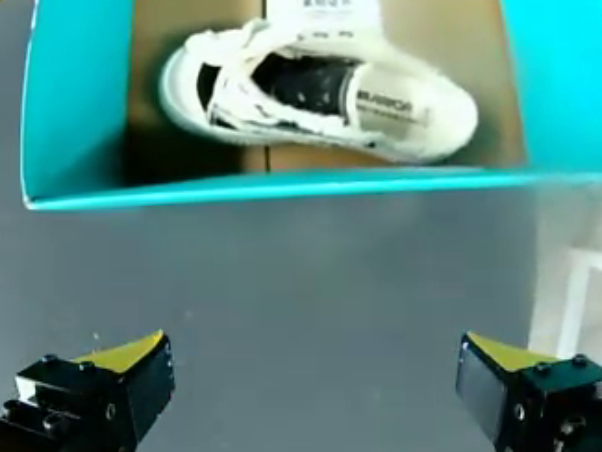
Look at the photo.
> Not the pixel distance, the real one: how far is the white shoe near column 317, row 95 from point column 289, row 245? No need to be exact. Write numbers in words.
one hundred thirty-nine millimetres
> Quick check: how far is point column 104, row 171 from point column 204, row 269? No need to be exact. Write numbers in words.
one hundred twenty-seven millimetres
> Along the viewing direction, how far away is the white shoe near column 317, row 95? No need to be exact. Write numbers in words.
two hundred seventy-one millimetres
